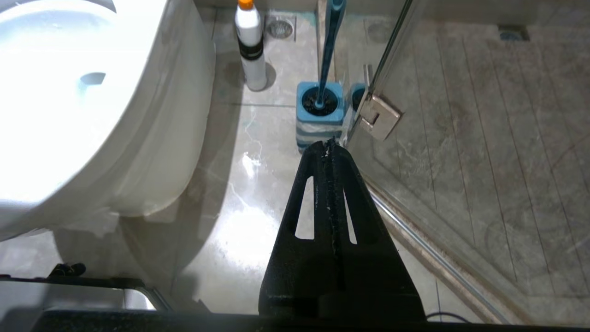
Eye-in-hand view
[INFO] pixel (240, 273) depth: 66 cm.
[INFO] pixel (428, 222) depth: 68 cm.
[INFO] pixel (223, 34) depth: 93 cm.
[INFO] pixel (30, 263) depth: 67 cm.
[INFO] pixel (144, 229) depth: 70 cm.
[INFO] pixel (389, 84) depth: 41 cm.
